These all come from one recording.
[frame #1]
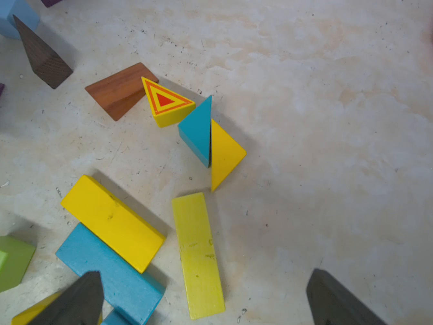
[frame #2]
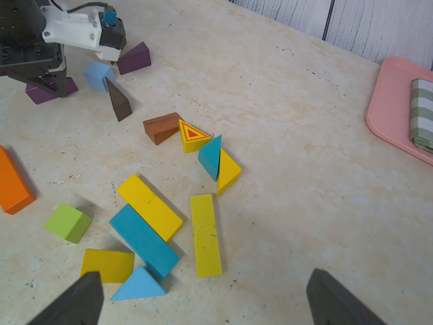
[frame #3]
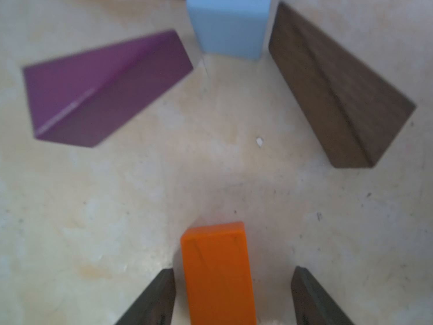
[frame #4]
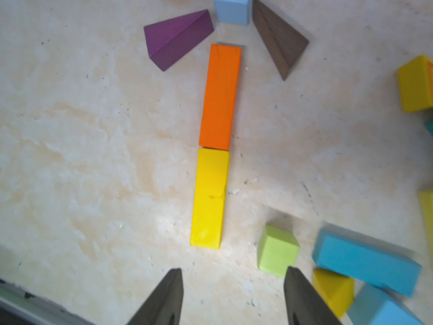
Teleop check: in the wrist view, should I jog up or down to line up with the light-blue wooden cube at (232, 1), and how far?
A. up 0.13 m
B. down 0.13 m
A.

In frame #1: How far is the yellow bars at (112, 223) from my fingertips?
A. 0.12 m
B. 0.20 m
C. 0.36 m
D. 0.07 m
A.

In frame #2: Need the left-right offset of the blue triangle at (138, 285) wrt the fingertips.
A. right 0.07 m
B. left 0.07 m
B.

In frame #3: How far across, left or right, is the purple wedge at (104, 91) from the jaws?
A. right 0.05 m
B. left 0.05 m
B.

